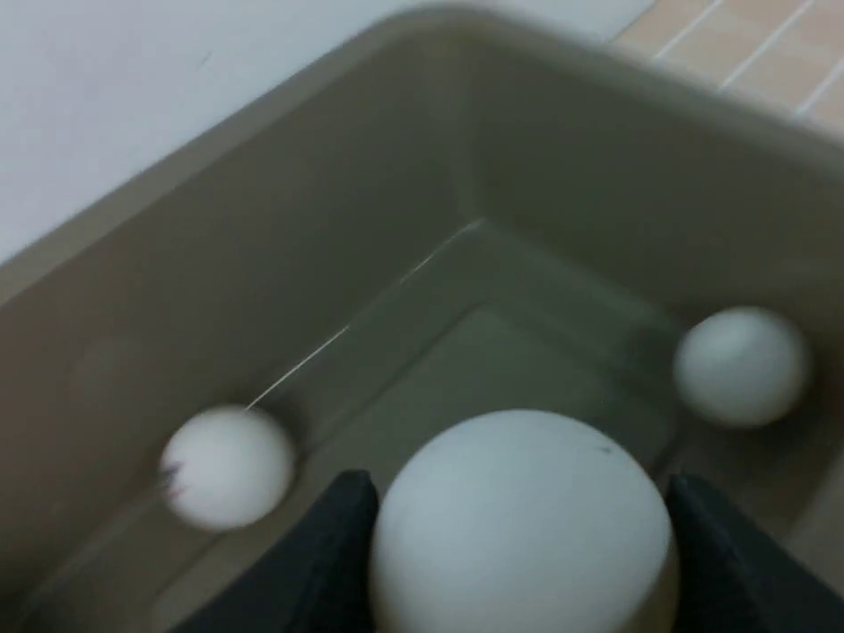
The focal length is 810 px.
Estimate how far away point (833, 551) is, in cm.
16.6
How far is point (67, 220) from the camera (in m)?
0.253
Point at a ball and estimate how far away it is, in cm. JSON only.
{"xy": [227, 456], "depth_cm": 25.8}
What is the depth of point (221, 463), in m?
0.257
